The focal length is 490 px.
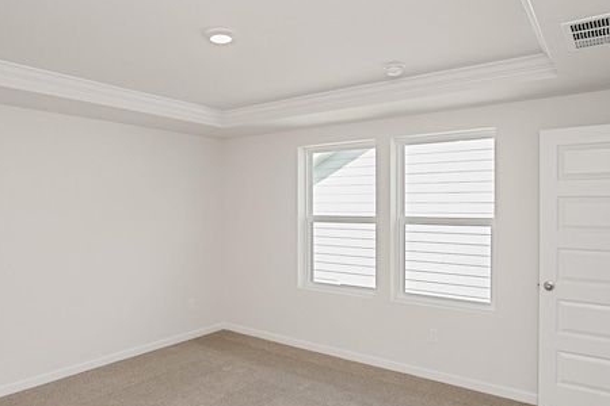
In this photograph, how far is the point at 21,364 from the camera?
3.78 m

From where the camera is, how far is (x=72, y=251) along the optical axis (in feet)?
13.6

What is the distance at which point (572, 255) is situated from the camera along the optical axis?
3475 mm

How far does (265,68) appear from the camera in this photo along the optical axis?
10.9 ft

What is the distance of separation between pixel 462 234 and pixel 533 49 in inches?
66.0

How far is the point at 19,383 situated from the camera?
3740mm

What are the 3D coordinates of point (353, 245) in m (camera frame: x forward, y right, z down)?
(4.83, 0.46, 0.41)

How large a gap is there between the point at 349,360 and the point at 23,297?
287cm

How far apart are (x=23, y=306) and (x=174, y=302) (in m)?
1.58

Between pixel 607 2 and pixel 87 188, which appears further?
pixel 87 188

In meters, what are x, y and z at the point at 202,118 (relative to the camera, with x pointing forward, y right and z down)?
(4.61, -0.98, -0.81)

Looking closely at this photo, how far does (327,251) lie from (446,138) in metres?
1.63

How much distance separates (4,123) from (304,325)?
3250mm

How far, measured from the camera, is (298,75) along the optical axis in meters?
3.52

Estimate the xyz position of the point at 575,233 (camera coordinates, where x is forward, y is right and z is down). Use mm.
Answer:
(3459, 1829, 205)

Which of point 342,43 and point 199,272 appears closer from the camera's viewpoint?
point 342,43

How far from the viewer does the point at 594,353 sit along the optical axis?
11.2ft

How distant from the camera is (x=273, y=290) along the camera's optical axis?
524 centimetres

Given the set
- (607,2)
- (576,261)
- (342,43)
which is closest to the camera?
(607,2)

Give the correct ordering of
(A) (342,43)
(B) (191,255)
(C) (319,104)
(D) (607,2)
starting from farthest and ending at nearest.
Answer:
(B) (191,255)
(C) (319,104)
(A) (342,43)
(D) (607,2)

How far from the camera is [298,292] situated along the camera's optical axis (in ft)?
16.5

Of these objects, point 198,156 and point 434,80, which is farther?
point 198,156

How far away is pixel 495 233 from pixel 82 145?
3538 millimetres
